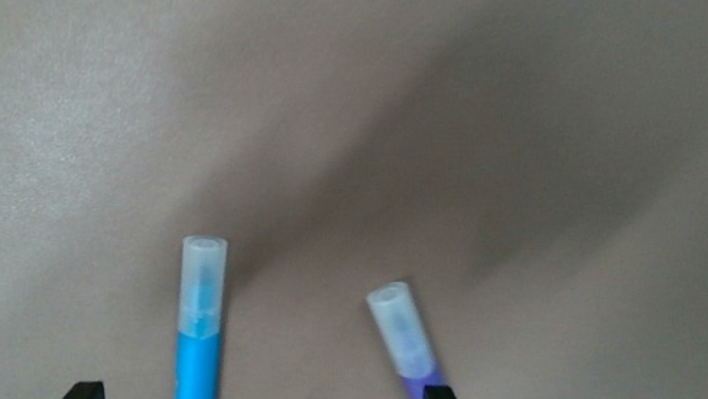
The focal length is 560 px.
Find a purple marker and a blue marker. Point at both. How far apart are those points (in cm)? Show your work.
Purple marker: pixel (392, 302), depth ≈ 21.4 cm
Blue marker: pixel (203, 252), depth ≈ 20.6 cm
Gap in the image plane ≈ 7.4 cm
Depth gap = 21.4 - 20.6 = 0.8 cm
Distance = sqrt(gap in the image plane^2 + depth gap^2) = sqrt(7.4^2 + 0.8^2) = 7.4 cm
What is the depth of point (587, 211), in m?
0.216
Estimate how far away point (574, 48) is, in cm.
20.0
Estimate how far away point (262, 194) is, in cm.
20.5
